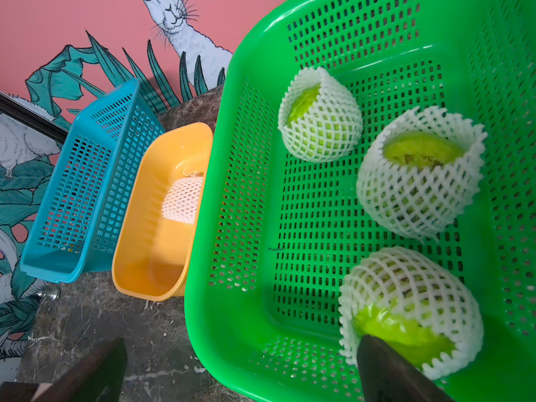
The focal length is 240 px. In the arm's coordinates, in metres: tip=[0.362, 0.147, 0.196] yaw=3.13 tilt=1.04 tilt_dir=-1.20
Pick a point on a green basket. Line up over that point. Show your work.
Green basket: pixel (484, 56)
Spot straight below the gripper: (333, 348)
Gap right in the image ≈ 0.168 m
Gap up in the image ≈ 0.210 m
Image right, in the arm's axes = (cos(yaw), sin(yaw)) = (cos(3.13), sin(3.13)) = (-1.000, 0.012)
Image up, in the arm's axes = (-sin(yaw), cos(yaw)) = (-0.012, -1.000)
Move = gap right × image right + gap up × image up = 0.168 × (-1.000, 0.012) + 0.210 × (-0.012, -1.000) = (-0.171, -0.208) m
New position = tip + move = (0.362, 0.147) + (-0.171, -0.208) = (0.191, -0.061) m
Distance to move = √((-0.171)² + (-0.208)²) = 0.269 m
Lined up already (within 0.02 m)? 0.269 ≥ 0.02, so no
